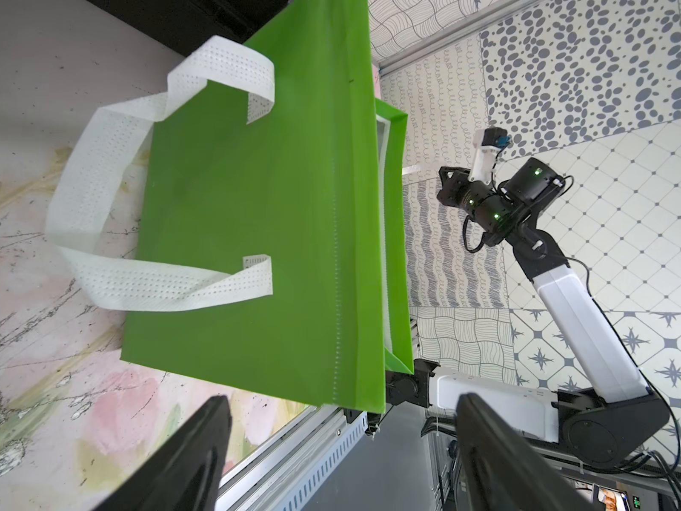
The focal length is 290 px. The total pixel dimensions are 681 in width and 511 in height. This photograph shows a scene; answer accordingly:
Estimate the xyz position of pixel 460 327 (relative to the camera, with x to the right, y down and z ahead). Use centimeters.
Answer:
(34.4, 19.2, 82.4)

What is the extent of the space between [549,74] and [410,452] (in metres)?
0.95

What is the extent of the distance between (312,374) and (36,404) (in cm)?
25.4

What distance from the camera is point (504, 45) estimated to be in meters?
0.69

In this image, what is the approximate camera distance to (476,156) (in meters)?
0.53

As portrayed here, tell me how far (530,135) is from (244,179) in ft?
2.42

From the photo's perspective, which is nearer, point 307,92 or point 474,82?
point 307,92

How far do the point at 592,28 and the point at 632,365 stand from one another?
63.9 centimetres

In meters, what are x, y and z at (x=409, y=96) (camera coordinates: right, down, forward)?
(0.206, -0.445, 0.847)

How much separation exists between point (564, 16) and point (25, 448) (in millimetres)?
1055

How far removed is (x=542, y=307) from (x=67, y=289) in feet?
2.84

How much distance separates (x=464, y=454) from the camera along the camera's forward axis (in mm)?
94

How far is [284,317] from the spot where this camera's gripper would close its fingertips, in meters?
0.08

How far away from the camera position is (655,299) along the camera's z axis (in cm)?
58.1

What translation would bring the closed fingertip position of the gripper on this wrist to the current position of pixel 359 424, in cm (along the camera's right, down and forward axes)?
(3.8, 28.1, 50.9)

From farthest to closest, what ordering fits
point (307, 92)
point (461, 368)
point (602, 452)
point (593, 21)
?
point (461, 368)
point (593, 21)
point (602, 452)
point (307, 92)

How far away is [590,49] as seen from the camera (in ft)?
1.96

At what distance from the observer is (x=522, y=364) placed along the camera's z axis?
29.13 inches

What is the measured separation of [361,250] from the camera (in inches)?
5.95

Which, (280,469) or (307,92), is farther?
(280,469)

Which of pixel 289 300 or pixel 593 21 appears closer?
pixel 289 300

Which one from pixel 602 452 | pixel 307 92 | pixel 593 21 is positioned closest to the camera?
pixel 307 92

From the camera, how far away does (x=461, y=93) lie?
2.495 feet

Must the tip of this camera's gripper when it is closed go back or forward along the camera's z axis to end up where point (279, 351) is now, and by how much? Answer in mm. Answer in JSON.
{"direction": "forward", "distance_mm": 73}

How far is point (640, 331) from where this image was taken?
599 mm

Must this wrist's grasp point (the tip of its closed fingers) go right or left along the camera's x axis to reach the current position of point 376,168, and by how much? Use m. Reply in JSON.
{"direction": "right", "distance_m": 0.018}

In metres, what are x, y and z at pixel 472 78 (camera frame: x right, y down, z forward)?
(0.347, -0.437, 0.741)
